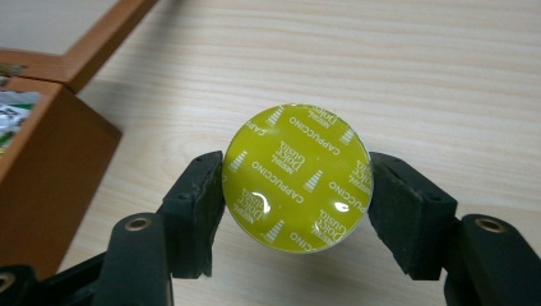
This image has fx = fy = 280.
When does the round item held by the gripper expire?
The photo doesn't show an expiry date, so I can't tell.
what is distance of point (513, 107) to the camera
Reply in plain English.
The camera sees point (513, 107) at a depth of 154 mm.
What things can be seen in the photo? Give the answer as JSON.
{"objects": ["yellow-green round item with white lettering", "black gripper fingers", "pale wood-grain surface", "brown wooden box", "packets inside the box"]}
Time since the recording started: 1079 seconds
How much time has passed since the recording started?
1079 seconds
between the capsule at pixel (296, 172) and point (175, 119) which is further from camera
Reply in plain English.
For the capsule at pixel (296, 172) versus point (175, 119), the deeper object is point (175, 119).
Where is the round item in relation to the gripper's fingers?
It is between the two black fingers of the gripper.
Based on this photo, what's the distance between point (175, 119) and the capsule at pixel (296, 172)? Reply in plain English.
The Euclidean distance from point (175, 119) to the capsule at pixel (296, 172) measures 119 mm.
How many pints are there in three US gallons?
There are 24 US pints in three US gallons.
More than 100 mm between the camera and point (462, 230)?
No
